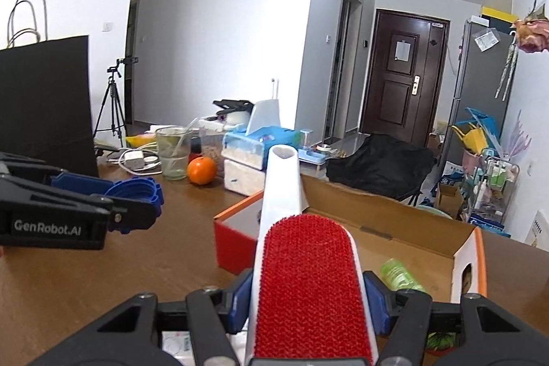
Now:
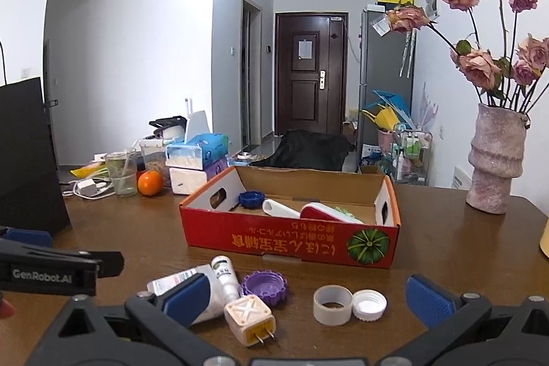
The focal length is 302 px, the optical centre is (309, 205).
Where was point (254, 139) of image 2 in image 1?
[337, 132]
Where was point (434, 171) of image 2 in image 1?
[514, 208]
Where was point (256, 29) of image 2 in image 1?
[355, 21]
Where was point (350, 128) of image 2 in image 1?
[436, 140]
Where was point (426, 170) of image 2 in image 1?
[506, 204]
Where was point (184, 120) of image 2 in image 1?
[251, 106]
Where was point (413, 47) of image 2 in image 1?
[513, 69]
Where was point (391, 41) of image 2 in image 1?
[492, 59]
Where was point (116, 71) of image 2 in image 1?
[205, 39]
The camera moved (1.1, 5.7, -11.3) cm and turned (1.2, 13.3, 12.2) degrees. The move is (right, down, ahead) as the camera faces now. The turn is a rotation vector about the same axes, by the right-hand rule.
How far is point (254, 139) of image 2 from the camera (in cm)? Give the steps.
Same point in image 1: (337, 132)
Lens distortion: small
With the camera's turn undone = (337, 132) rotated by (-1.2, -13.3, -12.2) degrees = (252, 141)
Disparity in x = 252 - 254 = -2 px, too small to triangulate
Depth: about 419.1 cm
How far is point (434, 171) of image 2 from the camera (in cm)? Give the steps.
Same point in image 1: (514, 208)
Lens distortion: too large to triangulate
Depth: about 198.6 cm
